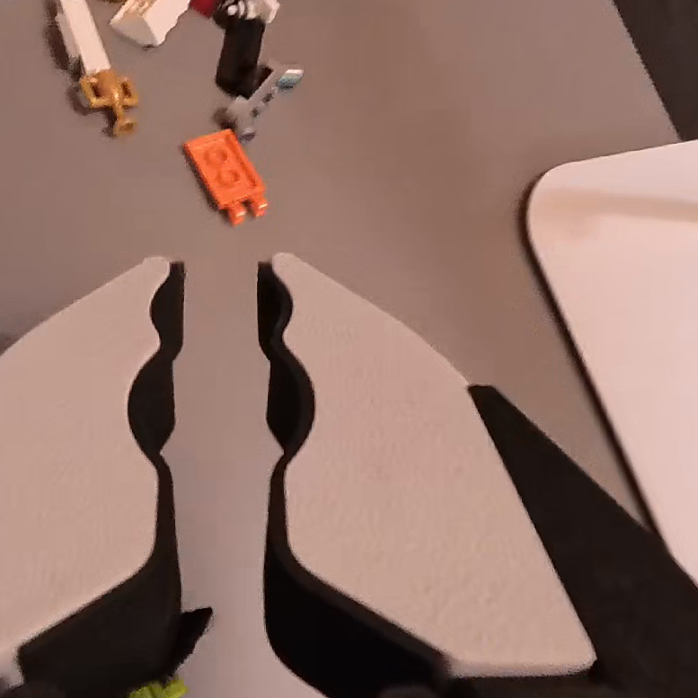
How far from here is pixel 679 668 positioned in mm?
71

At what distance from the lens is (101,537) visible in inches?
2.82

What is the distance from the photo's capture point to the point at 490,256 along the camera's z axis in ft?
0.831

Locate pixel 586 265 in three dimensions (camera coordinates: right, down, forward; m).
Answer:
(0.076, -0.029, 0.263)

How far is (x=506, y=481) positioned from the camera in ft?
0.284

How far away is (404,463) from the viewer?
0.086 metres

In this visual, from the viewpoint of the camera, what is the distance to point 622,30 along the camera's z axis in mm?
314

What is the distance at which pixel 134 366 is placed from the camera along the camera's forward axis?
0.310 feet

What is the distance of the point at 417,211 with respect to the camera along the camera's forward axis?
0.809ft
